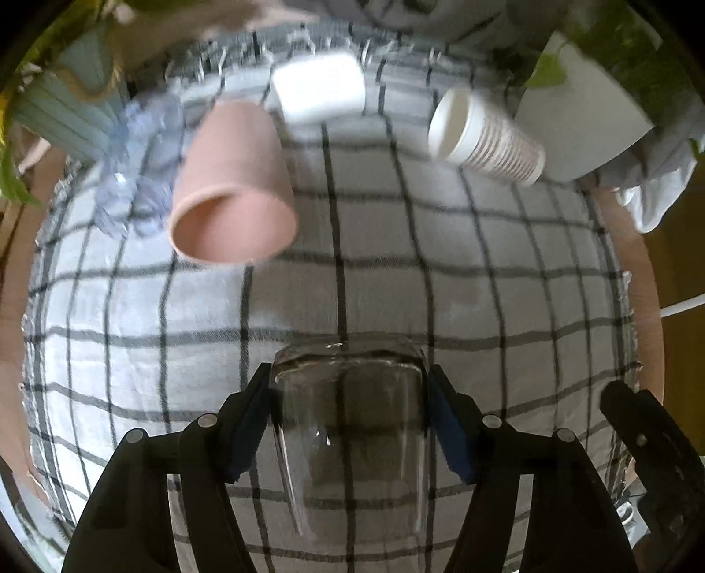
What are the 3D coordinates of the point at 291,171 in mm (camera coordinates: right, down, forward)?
(-47, -99, 198)

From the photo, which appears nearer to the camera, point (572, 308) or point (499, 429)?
point (499, 429)

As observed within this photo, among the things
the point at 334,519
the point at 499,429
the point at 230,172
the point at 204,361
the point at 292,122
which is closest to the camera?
the point at 499,429

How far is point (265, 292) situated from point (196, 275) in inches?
2.08

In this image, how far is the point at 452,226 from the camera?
20.5cm

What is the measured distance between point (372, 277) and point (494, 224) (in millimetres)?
127

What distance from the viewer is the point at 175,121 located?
188 mm

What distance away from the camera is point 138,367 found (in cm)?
14.7

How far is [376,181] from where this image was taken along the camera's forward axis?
0.203m

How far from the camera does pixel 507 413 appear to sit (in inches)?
7.03

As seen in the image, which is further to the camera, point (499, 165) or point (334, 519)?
point (499, 165)

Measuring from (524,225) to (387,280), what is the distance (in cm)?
15.6

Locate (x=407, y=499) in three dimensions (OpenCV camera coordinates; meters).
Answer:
(0.026, 0.092, 0.094)

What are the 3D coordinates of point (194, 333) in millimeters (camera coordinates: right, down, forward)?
(-105, 26, 160)

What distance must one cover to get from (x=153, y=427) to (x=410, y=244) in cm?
23.6

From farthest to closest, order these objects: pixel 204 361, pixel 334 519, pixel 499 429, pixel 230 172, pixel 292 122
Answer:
pixel 292 122, pixel 204 361, pixel 230 172, pixel 334 519, pixel 499 429

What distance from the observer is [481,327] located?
0.191 meters

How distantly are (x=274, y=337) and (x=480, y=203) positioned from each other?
204mm

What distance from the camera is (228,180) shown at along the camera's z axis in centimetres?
11.7

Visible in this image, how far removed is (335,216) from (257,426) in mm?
150

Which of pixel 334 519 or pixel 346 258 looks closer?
pixel 334 519

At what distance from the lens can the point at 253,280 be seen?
173mm

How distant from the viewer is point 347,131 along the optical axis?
21.0 centimetres
